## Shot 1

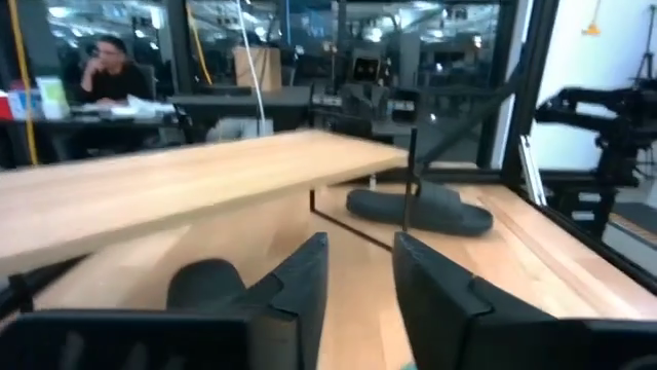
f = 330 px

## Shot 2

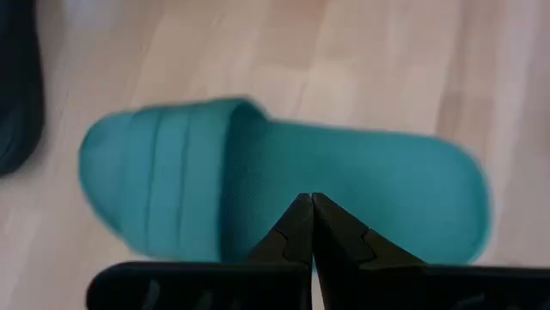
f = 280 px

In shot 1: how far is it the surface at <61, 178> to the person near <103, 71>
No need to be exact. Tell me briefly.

Best guess: 98 inches.

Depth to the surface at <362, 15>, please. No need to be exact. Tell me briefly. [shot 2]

About 8 inches from the camera.

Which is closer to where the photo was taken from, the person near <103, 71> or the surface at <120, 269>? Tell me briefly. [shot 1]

The surface at <120, 269>, by the look of it.

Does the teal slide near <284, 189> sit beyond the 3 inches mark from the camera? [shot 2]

Yes.

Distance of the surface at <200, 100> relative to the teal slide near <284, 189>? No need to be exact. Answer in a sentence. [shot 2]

It comes to 4 inches.

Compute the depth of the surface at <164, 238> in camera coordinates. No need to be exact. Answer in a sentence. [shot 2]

The depth is 6 inches.

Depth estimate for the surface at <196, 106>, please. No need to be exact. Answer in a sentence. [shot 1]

That's 42 inches.

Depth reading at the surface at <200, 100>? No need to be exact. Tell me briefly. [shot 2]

9 inches from the camera.

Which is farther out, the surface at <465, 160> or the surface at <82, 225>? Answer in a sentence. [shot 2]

The surface at <82, 225> is the farther one.

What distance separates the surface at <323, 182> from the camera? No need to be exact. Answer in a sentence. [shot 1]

Its depth is about 13 inches.

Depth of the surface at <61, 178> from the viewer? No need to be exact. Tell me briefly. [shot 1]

Somewhere near 12 inches.

